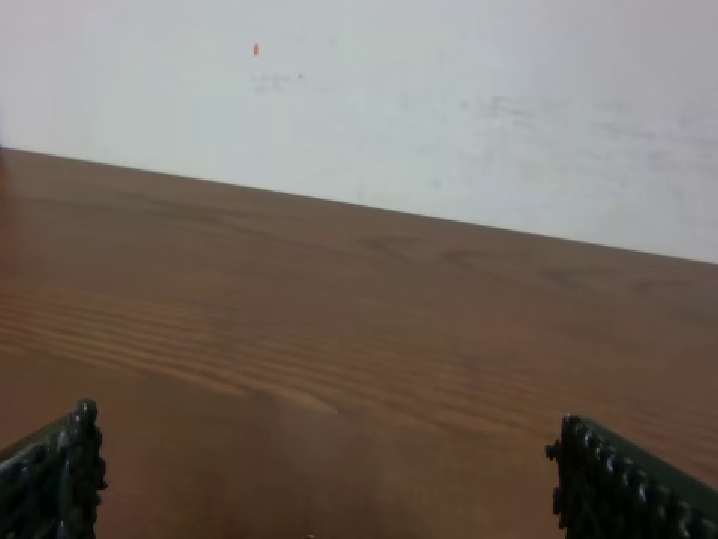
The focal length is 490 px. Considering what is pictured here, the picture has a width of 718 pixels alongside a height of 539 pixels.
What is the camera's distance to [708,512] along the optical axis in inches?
2.48

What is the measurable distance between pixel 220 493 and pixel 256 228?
1.050ft

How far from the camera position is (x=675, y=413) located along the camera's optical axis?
14.59 inches

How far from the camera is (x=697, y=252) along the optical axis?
623 mm

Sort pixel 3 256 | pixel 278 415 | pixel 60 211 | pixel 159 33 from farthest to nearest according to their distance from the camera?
pixel 159 33
pixel 60 211
pixel 3 256
pixel 278 415

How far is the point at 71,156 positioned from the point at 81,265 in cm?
28.7

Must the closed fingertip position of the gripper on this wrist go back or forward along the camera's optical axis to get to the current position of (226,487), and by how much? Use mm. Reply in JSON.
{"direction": "forward", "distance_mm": 170}

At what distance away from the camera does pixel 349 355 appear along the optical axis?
0.374m

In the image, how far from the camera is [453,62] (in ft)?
1.766

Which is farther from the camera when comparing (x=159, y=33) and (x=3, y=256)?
(x=159, y=33)

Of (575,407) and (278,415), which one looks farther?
(575,407)

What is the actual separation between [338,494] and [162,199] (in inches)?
16.56

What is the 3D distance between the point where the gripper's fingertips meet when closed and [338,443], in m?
0.219

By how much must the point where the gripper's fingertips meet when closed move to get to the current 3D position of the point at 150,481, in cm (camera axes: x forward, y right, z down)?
(16.6, -11.0, 8.2)

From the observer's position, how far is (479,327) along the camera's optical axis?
43.0 cm

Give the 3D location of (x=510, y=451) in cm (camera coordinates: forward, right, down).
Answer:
(31.6, 9.8, 11.7)

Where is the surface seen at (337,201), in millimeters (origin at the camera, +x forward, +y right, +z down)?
(627, -29, -88)

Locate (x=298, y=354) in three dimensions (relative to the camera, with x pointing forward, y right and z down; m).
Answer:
(0.367, -0.046, 0.064)

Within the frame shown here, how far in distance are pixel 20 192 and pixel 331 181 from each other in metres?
0.359

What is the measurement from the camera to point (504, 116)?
0.562 metres

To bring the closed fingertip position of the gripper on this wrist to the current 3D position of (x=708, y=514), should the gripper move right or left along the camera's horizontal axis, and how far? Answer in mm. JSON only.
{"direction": "right", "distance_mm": 49}

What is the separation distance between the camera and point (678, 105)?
54.4cm

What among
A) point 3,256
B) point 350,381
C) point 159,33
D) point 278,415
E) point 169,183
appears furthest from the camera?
point 169,183

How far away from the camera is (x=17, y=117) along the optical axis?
613mm

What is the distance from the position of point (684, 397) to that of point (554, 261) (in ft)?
0.688

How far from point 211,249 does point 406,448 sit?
0.281 meters

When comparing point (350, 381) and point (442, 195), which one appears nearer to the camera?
point (350, 381)
